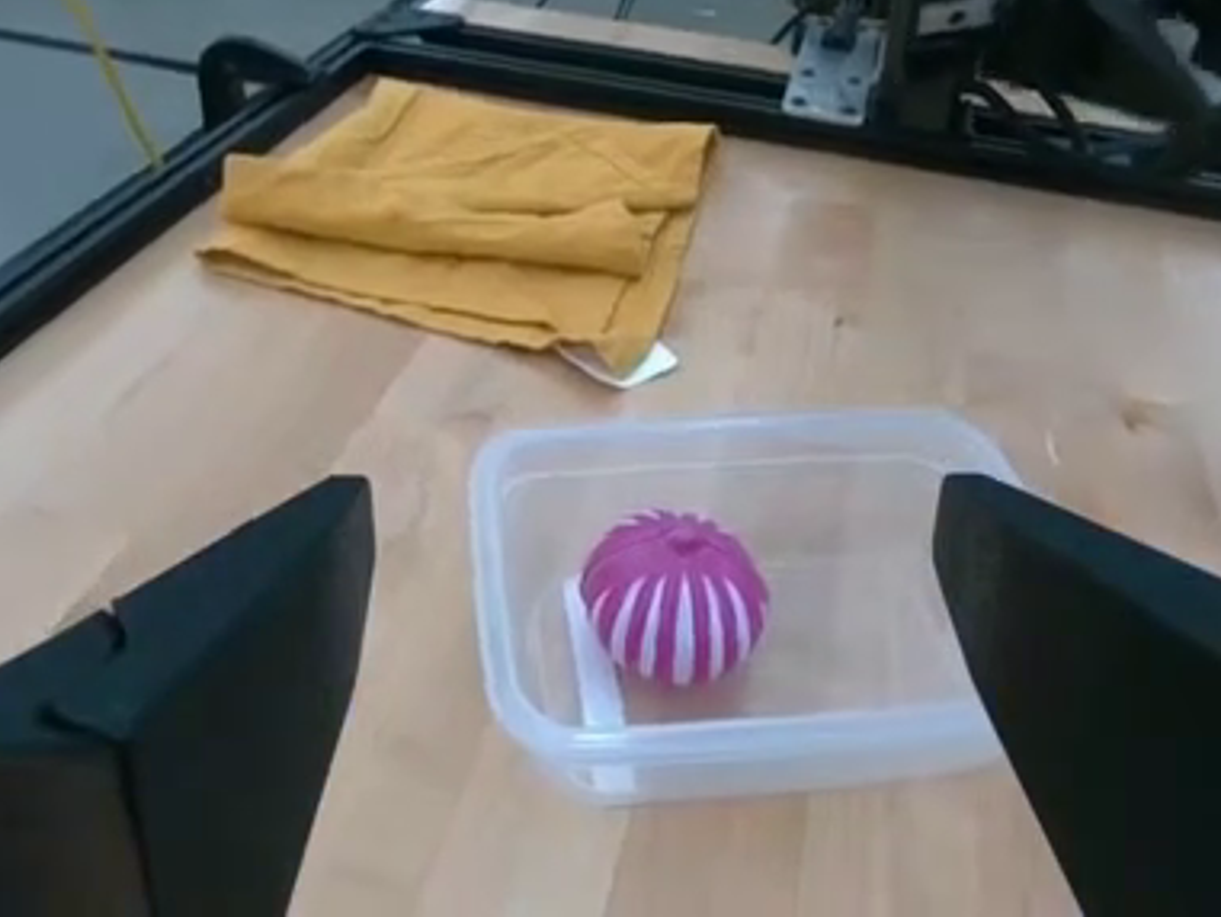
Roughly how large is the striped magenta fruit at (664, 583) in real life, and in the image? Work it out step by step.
Real size: about 5.4 cm
Edge pixels: (623, 521), (724, 673)
Size in the image = sqrt((724 - 623)^2 + (673 - 521)^2) = 182 px
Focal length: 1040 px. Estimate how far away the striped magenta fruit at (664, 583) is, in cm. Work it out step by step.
Distance from the camera = focal length * real size / size in the image = 1040 * 5.4 / 182 = 30.9 cm
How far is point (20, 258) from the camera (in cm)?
47.9
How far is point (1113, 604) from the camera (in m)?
0.08
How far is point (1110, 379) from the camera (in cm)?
47.2
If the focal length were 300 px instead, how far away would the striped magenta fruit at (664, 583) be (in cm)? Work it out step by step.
Distance from the camera = focal length * real size / size in the image = 300 * 5.4 / 182 = 8.9 cm
